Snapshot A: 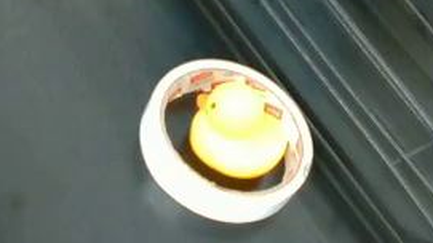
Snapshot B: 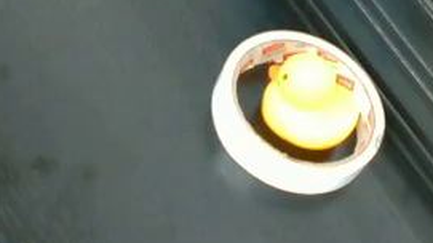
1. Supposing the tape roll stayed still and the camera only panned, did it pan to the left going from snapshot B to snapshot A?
no
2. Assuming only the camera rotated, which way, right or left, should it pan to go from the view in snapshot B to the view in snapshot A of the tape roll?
right
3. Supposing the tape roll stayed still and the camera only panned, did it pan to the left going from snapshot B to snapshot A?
no
